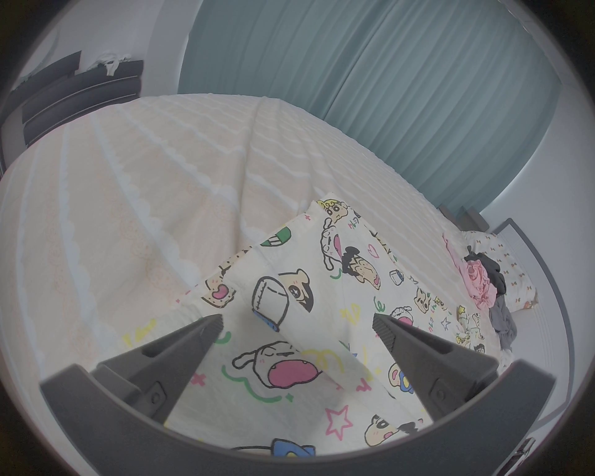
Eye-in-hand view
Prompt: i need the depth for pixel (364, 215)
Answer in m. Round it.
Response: 0.28 m.

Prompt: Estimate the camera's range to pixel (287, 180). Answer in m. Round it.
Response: 0.24 m.

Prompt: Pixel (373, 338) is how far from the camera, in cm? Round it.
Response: Close to 13 cm.

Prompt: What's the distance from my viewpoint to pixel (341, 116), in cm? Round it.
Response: Looks like 101 cm.

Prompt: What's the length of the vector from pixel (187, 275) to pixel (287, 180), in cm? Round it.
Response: Straight line: 19 cm.

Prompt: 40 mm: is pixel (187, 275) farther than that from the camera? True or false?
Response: True.

